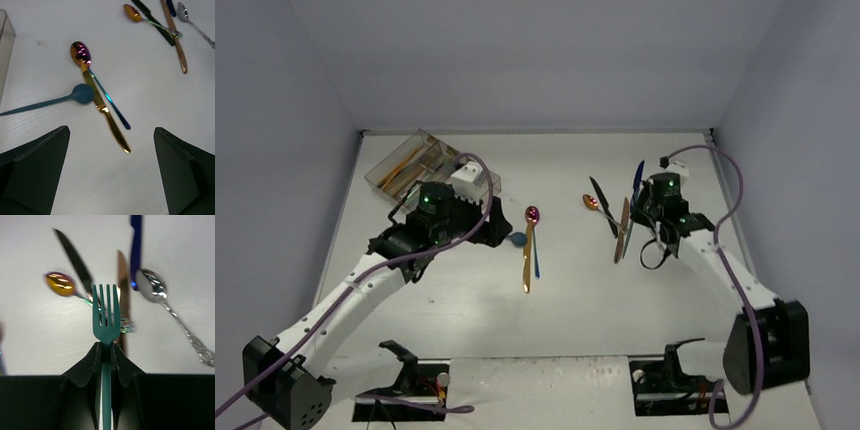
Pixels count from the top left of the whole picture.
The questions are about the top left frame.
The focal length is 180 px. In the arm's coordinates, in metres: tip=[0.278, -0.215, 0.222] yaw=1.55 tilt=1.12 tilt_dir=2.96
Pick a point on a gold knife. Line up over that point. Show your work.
Gold knife: at (107, 115)
Where the gripper would land: (83, 140)
Offset right in the picture: about 0.048 m
Offset up in the picture: about 0.050 m
Picture right, in the arm's axes = (cos(yaw), sin(yaw)) = (cos(1.55), sin(1.55)) = (0.021, 1.000)
Picture up, in the arm's axes = (-sin(yaw), cos(yaw)) = (-1.000, 0.021)
Move = offset right * picture right + offset up * picture up = 0.048 * (0.021, 1.000) + 0.050 * (-1.000, 0.021) = (-0.049, 0.049) m
Goal = tip + move = (0.278, -0.215) + (-0.049, 0.049) = (0.229, -0.166) m
Length of the move = sqrt((-0.049)^2 + 0.049^2) = 0.069 m
Lined up to begin with (within 0.02 m)? 0.069 >= 0.02, so no
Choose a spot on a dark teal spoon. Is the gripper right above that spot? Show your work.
Dark teal spoon: at (81, 94)
Where the gripper would land: (83, 140)
Offset right in the picture: about -0.008 m
Offset up in the picture: about 0.086 m
Picture right, in the arm's axes = (cos(yaw), sin(yaw)) = (cos(1.55), sin(1.55)) = (0.021, 1.000)
Picture up, in the arm's axes = (-sin(yaw), cos(yaw)) = (-1.000, 0.021)
Move = offset right * picture right + offset up * picture up = -0.008 * (0.021, 1.000) + 0.086 * (-1.000, 0.021) = (-0.086, -0.006) m
Goal = tip + move = (0.278, -0.215) + (-0.086, -0.006) = (0.192, -0.221) m
Length of the move = sqrt((-0.086)^2 + (-0.006)^2) = 0.086 m
Lined up (within 0.02 m)? 0.086 >= 0.02, so no
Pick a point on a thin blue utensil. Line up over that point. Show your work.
Thin blue utensil: at (113, 106)
Where the gripper would land: (83, 140)
Offset right in the picture: about 0.059 m
Offset up in the picture: about 0.069 m
Picture right, in the arm's axes = (cos(yaw), sin(yaw)) = (cos(1.55), sin(1.55)) = (0.021, 1.000)
Picture up, in the arm's axes = (-sin(yaw), cos(yaw)) = (-1.000, 0.021)
Move = offset right * picture right + offset up * picture up = 0.059 * (0.021, 1.000) + 0.069 * (-1.000, 0.021) = (-0.068, 0.060) m
Goal = tip + move = (0.278, -0.215) + (-0.068, 0.060) = (0.210, -0.155) m
Length of the move = sqrt((-0.068)^2 + 0.060^2) = 0.091 m
Lined up to begin with (within 0.02 m)? 0.091 >= 0.02, so no
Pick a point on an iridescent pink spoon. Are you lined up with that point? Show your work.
Iridescent pink spoon: at (80, 53)
Where the gripper would land: (83, 140)
Offset right in the picture: about -0.015 m
Offset up in the picture: about 0.167 m
Picture right, in the arm's axes = (cos(yaw), sin(yaw)) = (cos(1.55), sin(1.55)) = (0.021, 1.000)
Picture up, in the arm's axes = (-sin(yaw), cos(yaw)) = (-1.000, 0.021)
Move = offset right * picture right + offset up * picture up = -0.015 * (0.021, 1.000) + 0.167 * (-1.000, 0.021) = (-0.167, -0.011) m
Goal = tip + move = (0.278, -0.215) + (-0.167, -0.011) = (0.111, -0.226) m
Length of the move = sqrt((-0.167)^2 + (-0.011)^2) = 0.167 m
Lined up (within 0.02 m)? 0.167 >= 0.02, so no
